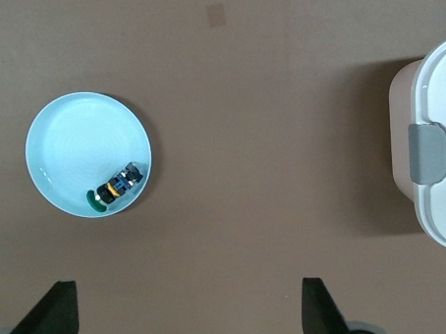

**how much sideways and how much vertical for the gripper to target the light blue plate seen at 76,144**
0.198 metres to the left; 0.025 metres up.

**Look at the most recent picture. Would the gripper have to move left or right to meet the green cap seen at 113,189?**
Left.

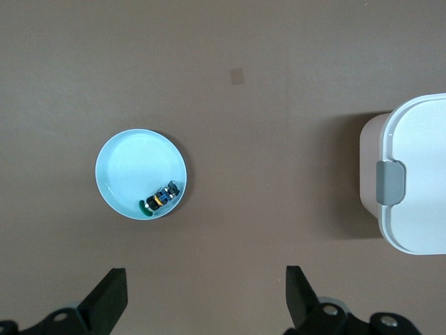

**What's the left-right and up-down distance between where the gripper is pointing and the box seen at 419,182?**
0.286 metres to the right; 0.027 metres up.

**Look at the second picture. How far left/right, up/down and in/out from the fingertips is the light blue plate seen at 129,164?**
0.186 metres to the left; 0.041 metres up; 0.392 metres forward.

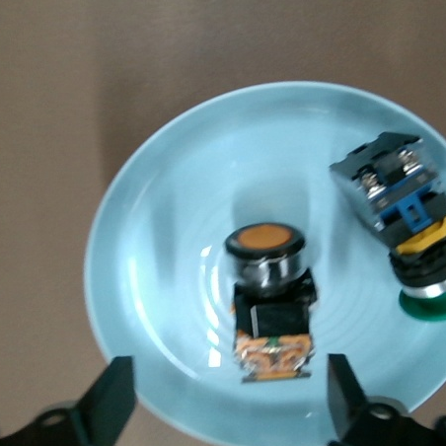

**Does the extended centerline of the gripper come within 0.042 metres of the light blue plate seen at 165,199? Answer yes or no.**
No.

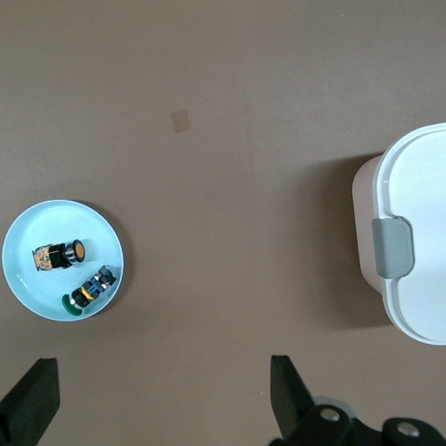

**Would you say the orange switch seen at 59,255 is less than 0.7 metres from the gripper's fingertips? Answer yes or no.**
Yes.

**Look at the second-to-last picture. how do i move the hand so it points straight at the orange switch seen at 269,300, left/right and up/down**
0.016 metres to the right; 0.030 metres up.

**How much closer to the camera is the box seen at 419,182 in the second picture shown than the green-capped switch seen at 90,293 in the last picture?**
0.136 metres.

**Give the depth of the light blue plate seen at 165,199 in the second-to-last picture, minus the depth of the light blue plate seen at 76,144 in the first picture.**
-0.390 metres.

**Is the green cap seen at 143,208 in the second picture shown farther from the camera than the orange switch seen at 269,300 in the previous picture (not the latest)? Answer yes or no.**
Yes.

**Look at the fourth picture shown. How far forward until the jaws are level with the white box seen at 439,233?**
0.208 metres.

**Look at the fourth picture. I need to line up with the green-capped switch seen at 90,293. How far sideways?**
0.133 metres to the left.

